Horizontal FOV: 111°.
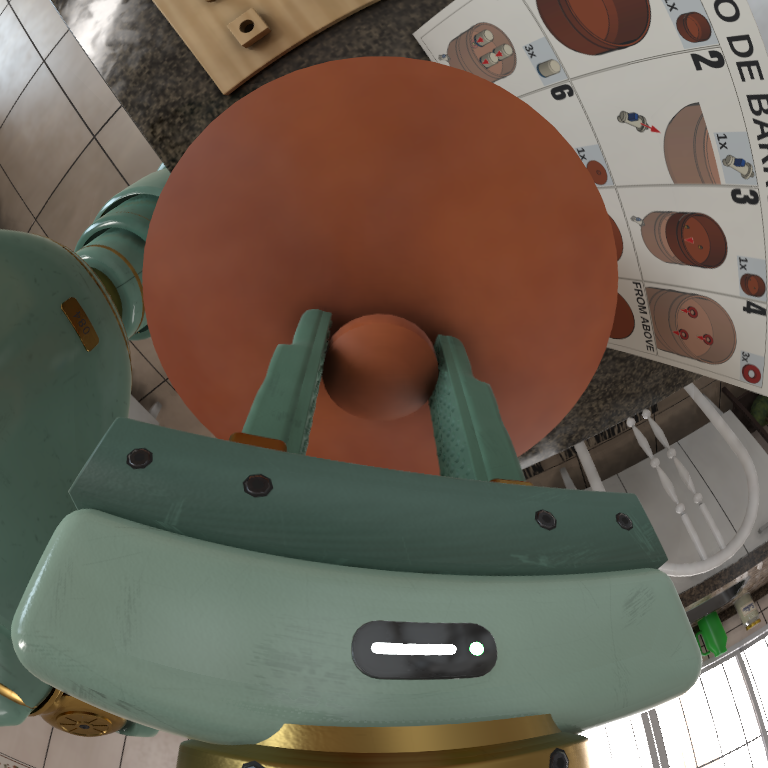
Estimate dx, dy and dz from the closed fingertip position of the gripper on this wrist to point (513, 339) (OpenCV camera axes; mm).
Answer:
(55, -3, 4)

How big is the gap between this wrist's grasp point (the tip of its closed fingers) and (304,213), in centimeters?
5.7

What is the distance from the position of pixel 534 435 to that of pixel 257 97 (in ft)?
0.649

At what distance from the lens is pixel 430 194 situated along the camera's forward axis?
12.4 centimetres

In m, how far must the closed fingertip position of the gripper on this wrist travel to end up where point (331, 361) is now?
0.029

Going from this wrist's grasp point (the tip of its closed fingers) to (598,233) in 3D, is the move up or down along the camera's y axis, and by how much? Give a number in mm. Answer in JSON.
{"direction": "up", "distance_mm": 46}

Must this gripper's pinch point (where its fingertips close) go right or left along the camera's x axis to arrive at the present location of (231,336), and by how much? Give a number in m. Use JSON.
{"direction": "left", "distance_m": 0.062}

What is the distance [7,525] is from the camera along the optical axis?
198 millimetres

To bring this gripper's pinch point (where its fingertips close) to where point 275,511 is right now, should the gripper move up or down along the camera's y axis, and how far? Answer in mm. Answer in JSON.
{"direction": "down", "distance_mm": 34}

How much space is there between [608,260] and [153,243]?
0.622 ft

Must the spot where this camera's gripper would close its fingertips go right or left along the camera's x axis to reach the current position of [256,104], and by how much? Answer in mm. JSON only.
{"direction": "left", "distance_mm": 43}

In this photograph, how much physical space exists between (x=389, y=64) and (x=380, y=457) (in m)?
0.171

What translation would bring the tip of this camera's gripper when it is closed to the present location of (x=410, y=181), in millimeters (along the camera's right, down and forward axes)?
(10, -53, -30)

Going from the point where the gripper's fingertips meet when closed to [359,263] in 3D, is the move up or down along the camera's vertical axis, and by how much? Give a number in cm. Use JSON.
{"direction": "up", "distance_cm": 2.8}

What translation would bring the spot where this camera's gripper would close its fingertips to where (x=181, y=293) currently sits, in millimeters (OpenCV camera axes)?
(-82, -22, -6)

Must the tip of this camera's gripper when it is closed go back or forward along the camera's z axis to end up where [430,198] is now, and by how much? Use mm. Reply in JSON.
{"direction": "back", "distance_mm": 27}

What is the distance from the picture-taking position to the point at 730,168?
0.170 metres

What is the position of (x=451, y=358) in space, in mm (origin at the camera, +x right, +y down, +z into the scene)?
(23, -9, 135)

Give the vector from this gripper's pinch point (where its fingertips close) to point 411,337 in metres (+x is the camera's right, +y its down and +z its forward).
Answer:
(0.010, 0.000, -0.027)

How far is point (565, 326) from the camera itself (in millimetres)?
154
